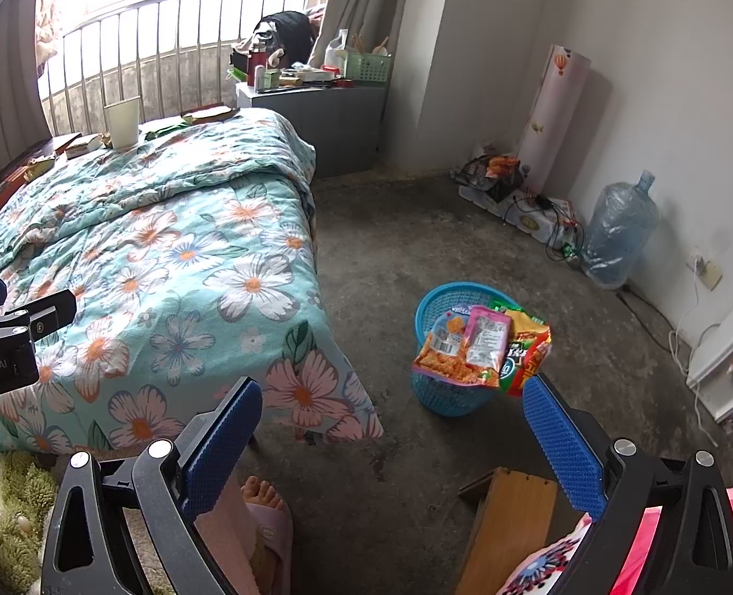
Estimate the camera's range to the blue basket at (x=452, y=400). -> Around 24.4 in.
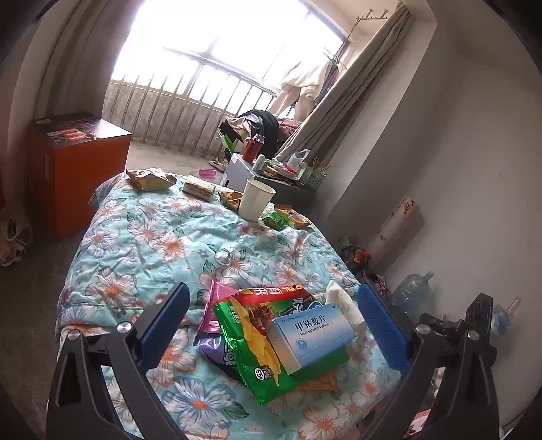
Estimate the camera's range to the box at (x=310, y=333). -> Around 9.4 in.
